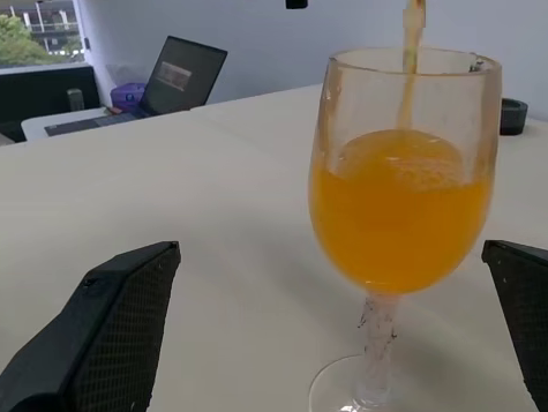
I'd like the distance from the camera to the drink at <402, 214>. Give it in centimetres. 16.4
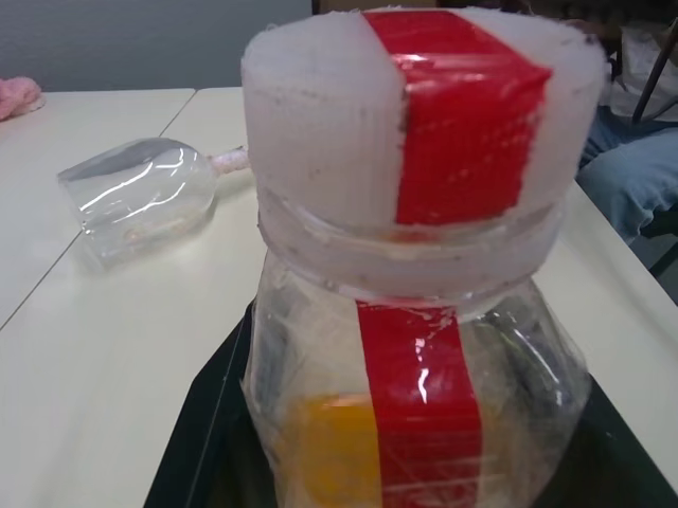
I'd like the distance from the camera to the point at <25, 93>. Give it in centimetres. 52.3
